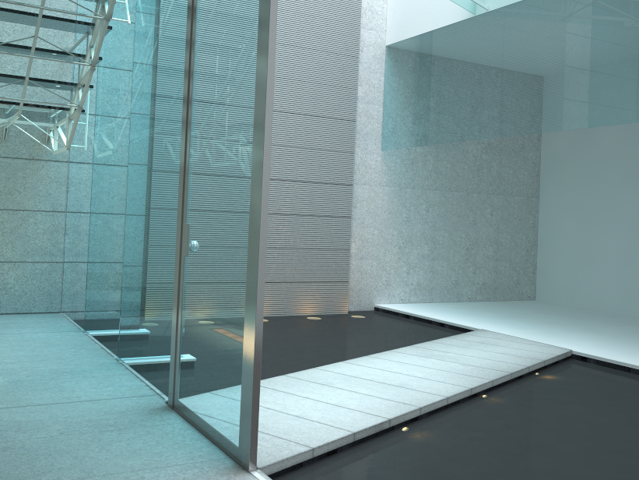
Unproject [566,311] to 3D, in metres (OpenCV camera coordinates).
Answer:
(2.56, 0.74, 7.30)

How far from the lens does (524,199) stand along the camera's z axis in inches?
318

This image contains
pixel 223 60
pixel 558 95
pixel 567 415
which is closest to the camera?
pixel 223 60

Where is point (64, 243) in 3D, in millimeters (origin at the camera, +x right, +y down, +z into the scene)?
(-2046, 28, 5486)

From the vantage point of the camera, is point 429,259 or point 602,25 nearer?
point 602,25

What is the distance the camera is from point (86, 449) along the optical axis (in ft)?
8.11

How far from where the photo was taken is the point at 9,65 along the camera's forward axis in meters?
5.22

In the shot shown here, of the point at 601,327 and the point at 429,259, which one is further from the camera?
the point at 429,259

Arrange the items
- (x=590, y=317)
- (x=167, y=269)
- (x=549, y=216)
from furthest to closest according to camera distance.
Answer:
(x=549, y=216) → (x=590, y=317) → (x=167, y=269)

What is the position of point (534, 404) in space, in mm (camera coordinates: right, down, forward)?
(1113, 847, 3666)

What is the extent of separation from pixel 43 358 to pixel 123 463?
1765 millimetres

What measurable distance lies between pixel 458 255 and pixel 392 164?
1.32 metres

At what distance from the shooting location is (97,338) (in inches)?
171

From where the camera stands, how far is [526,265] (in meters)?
8.15

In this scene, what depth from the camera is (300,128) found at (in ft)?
20.8

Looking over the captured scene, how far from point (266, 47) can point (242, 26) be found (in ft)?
0.87

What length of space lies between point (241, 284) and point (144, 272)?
48.4 inches

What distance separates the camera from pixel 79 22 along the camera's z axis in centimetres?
397

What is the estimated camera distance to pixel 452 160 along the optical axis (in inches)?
296

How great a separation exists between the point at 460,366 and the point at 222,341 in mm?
2067

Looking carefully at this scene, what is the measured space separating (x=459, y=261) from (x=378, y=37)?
8.42 ft

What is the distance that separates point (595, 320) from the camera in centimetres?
666

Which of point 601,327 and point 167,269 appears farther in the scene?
point 601,327
